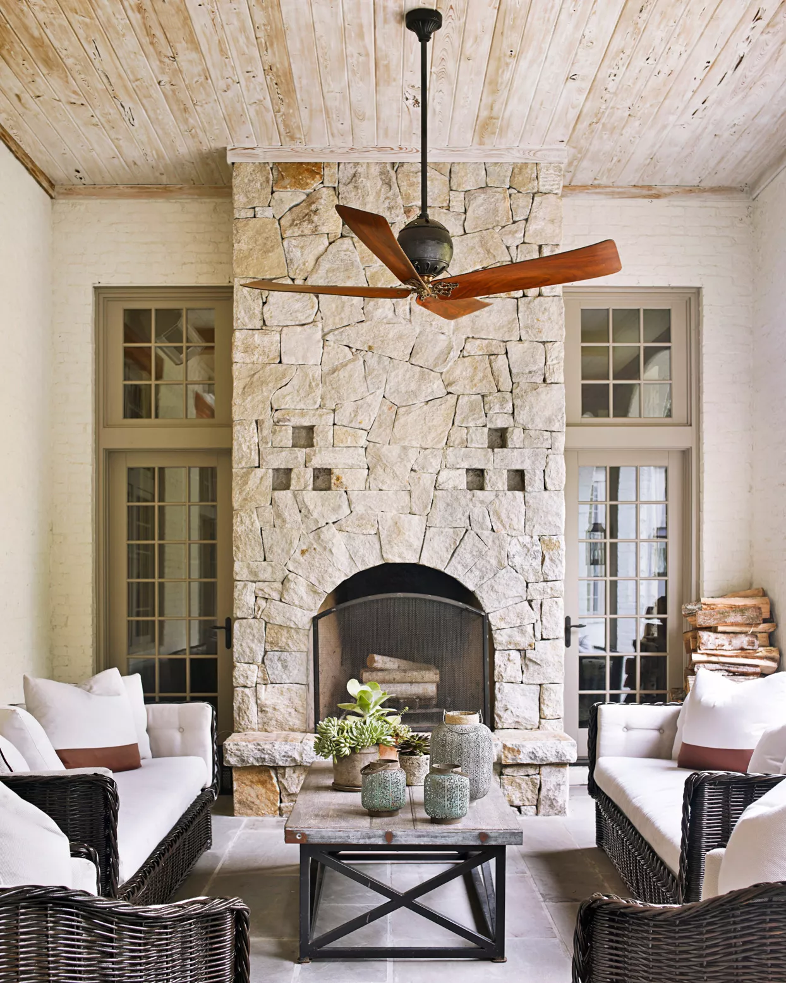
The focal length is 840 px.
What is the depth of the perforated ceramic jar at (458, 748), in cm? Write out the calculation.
Opposite edges: (470, 711), (470, 801)
Physical size ~ 34.3 cm
Size in pixels = 801 - 711 = 90 px
Distance = focal length * physical size / size in pixels = 840 * 34.3 / 90 = 320.1 cm
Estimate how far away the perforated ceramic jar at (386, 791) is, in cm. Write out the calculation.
Opposite edges: (383, 759), (383, 816)
Physical size ~ 20.5 cm
Size in pixels = 816 - 759 = 57 px
Distance = focal length * physical size / size in pixels = 840 * 20.5 / 57 = 302.1 cm
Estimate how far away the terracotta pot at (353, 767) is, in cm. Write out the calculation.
Opposite edges: (333, 788), (377, 745)
Physical size ~ 24.9 cm
Size in pixels = sqrt((377 - 333)**2 + (788 - 745)**2) = 62 px
Distance = focal length * physical size / size in pixels = 840 * 24.9 / 62 = 337.4 cm
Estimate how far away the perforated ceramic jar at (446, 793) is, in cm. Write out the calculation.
Opposite edges: (446, 763), (446, 824)
Physical size ~ 21.5 cm
Size in pixels = 824 - 763 = 61 px
Distance = focal length * physical size / size in pixels = 840 * 21.5 / 61 = 296.1 cm
